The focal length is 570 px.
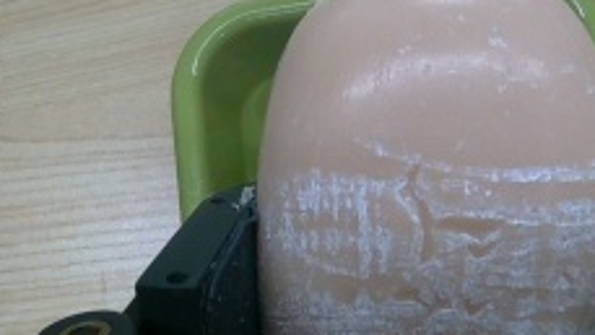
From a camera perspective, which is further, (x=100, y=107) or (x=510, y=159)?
(x=100, y=107)

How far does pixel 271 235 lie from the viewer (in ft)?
0.27

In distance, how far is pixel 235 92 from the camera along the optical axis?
0.13m

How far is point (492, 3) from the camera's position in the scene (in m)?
0.08

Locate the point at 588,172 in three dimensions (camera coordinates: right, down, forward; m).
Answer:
(0.038, 0.001, 0.070)

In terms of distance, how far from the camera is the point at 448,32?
0.250 ft

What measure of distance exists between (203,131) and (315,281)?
5.6 cm

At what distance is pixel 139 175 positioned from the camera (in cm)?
15.9

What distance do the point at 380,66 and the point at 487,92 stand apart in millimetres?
15

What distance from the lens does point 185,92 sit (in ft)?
0.40

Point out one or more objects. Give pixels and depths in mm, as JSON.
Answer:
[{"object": "pink soap bar", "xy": [443, 245], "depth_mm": 70}]

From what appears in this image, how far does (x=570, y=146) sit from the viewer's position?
0.232 ft

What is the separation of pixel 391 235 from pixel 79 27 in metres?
0.14

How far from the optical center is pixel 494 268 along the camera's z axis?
0.07 m

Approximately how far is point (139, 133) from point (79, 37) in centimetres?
3.5

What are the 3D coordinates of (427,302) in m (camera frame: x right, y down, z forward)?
(0.017, 0.018, 0.071)

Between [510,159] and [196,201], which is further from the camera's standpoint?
[196,201]
